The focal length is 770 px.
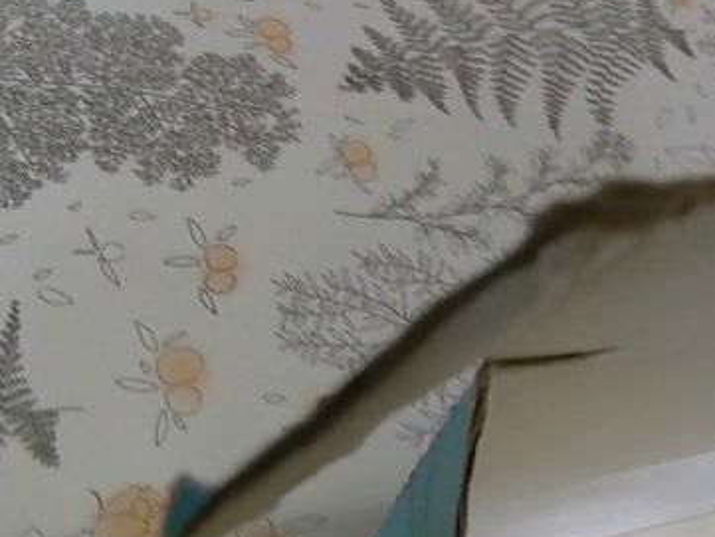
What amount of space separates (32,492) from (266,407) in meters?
0.064

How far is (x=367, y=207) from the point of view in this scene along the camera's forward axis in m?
0.260

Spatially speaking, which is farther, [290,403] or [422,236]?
[422,236]

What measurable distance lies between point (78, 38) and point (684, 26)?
24.6 cm

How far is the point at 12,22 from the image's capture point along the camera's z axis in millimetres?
271

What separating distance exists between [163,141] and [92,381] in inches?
3.30

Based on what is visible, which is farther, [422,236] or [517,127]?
[517,127]

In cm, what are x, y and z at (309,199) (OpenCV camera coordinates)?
(-1.5, -2.3, 25.8)

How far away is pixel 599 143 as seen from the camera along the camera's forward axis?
0.956ft

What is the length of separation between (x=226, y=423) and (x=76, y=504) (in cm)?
4.4

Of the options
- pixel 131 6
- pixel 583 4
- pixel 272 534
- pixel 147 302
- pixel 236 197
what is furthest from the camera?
pixel 583 4

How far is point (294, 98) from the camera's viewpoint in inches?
10.89

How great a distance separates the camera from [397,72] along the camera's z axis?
290mm

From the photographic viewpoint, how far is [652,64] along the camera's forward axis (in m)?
0.316

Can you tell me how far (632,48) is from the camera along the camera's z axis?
1.045 ft

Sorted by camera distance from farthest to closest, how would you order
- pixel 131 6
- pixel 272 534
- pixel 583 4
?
pixel 583 4 → pixel 131 6 → pixel 272 534

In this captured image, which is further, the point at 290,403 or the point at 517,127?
the point at 517,127

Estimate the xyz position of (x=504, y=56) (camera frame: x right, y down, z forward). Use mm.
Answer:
(58, -83, 304)

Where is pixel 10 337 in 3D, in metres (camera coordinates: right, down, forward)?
(-0.096, 0.020, 0.221)

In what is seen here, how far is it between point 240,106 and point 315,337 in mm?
88

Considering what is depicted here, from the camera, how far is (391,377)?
0.234 metres

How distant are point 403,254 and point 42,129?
12.1 cm

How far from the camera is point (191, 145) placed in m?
0.260
